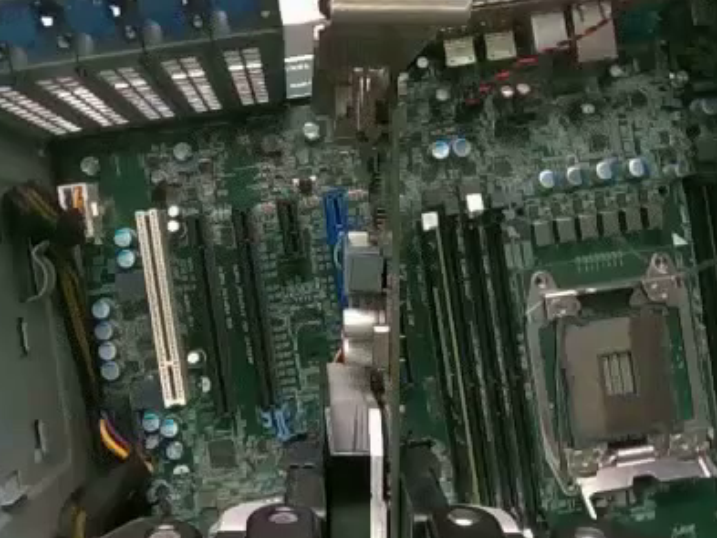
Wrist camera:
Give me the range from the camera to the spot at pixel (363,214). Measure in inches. 13.6 inches, roughly.
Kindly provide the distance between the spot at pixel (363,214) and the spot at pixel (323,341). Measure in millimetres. Around 64 millimetres.
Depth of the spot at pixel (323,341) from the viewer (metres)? 0.347 metres or so.
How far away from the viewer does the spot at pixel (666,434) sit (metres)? The depth is 0.355 metres.
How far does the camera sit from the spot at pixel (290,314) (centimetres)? Somewhere near 34.6 centimetres.
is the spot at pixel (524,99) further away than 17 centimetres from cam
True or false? true
